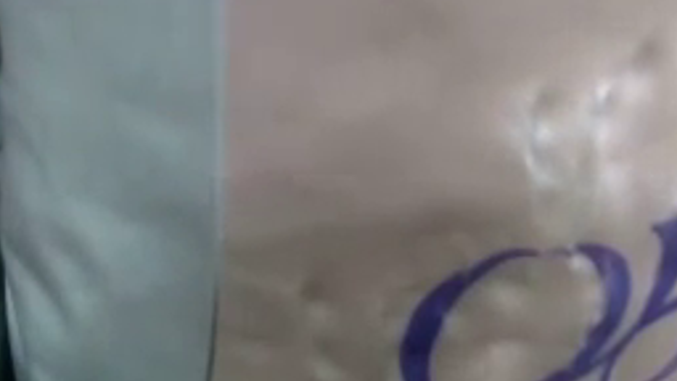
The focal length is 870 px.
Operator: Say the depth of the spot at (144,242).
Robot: 6.4cm
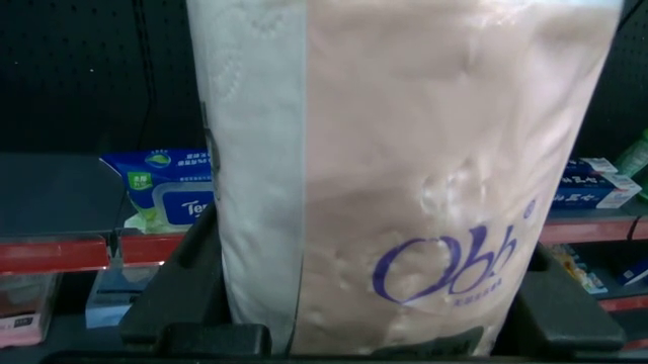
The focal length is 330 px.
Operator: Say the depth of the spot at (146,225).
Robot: 37.8cm
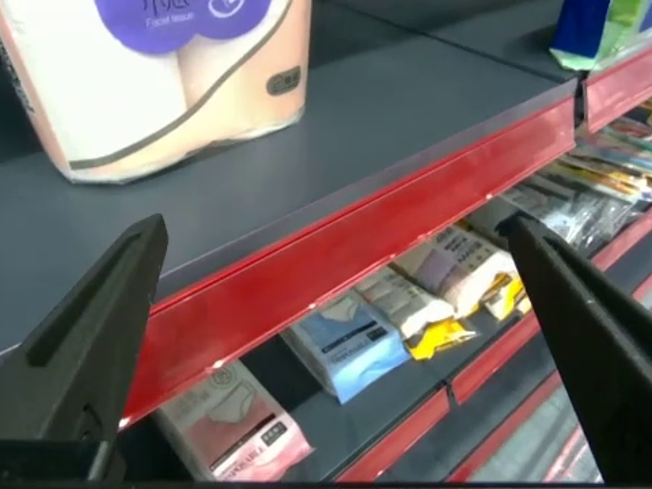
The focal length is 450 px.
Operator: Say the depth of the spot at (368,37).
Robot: 41.7cm
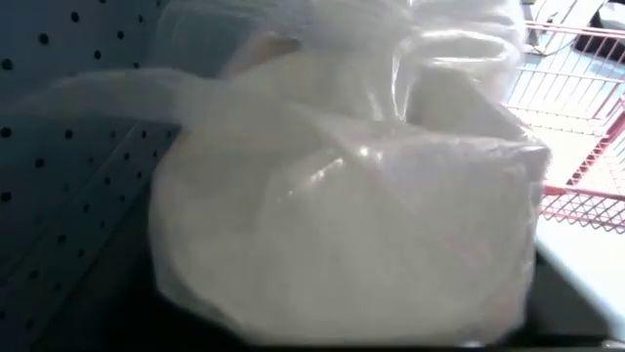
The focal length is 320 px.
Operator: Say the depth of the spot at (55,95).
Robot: 20.2cm
